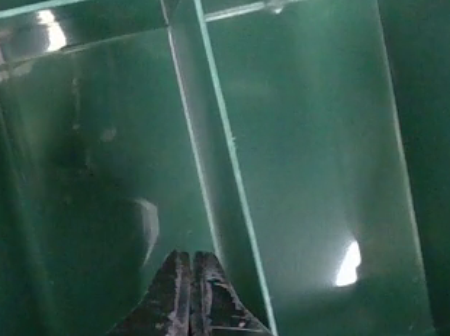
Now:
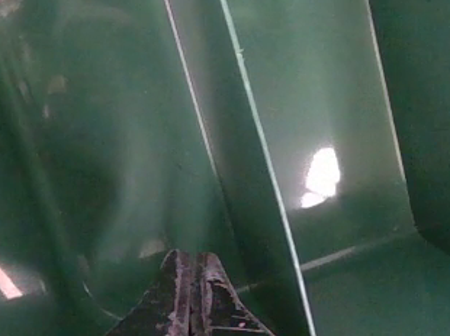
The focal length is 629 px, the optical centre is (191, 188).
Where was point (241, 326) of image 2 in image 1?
on the gripper
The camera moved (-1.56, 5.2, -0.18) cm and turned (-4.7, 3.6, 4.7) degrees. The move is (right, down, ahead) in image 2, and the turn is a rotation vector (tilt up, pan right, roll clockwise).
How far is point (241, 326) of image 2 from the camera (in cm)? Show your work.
Match in image 1: it moves with the camera, so can't triangulate
Estimated depth ≈ 9.8 cm
